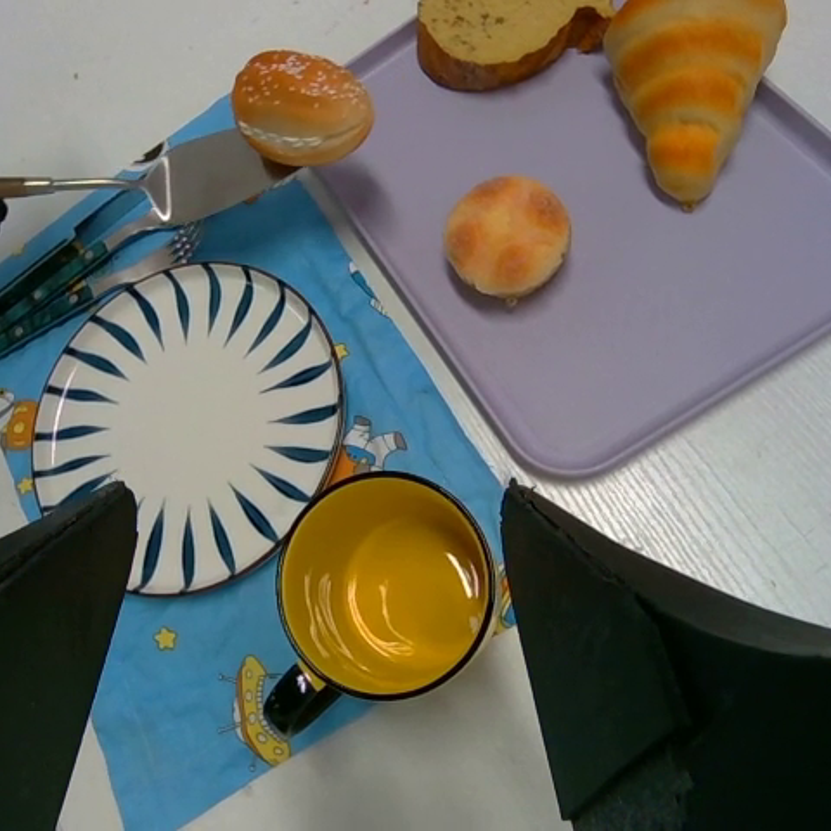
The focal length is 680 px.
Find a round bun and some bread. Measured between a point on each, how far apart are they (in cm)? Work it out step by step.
Round bun: at (302, 108), depth ~ 34.1 cm
Bread: at (689, 59), depth ~ 33.3 cm
Difference in the image plane ~ 19.5 cm
Depth difference = 34.1 - 33.3 = 0.8 cm
Distance = sqrt(difference in the image plane**2 + depth difference**2) = sqrt(19.5**2 + 0.8**2) = 19.5 cm
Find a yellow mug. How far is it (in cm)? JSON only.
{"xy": [386, 570], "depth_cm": 33.7}
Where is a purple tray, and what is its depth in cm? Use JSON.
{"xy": [670, 307], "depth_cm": 34.7}
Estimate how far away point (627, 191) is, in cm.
37.1
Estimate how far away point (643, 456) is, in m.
0.332
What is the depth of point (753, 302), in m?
0.336
